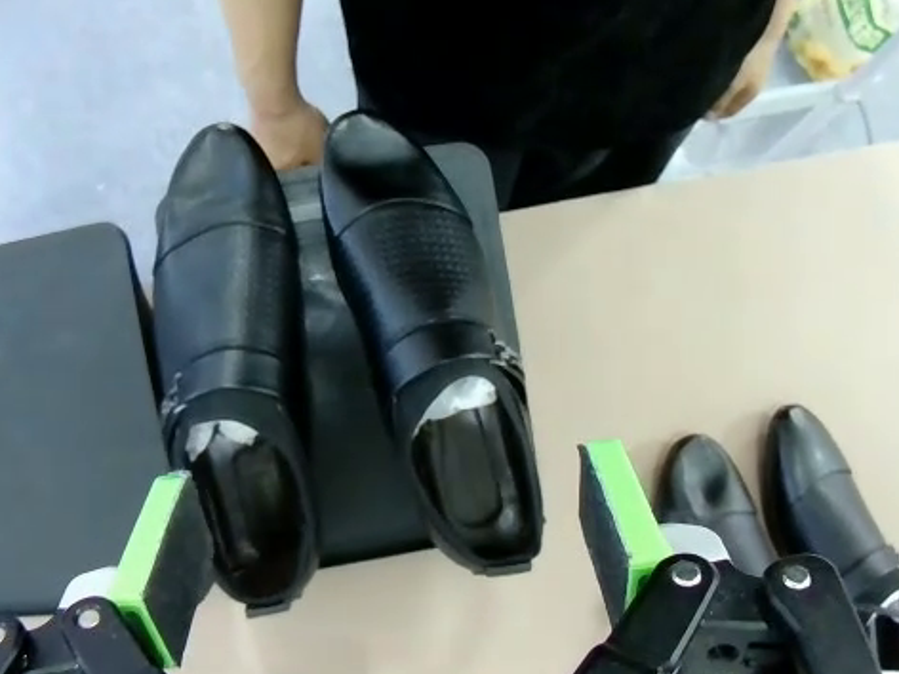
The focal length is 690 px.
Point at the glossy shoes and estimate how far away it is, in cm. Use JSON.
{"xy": [423, 326], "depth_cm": 34.4}
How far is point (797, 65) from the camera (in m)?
1.565
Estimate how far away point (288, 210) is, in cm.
41.4
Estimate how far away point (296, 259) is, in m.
0.395
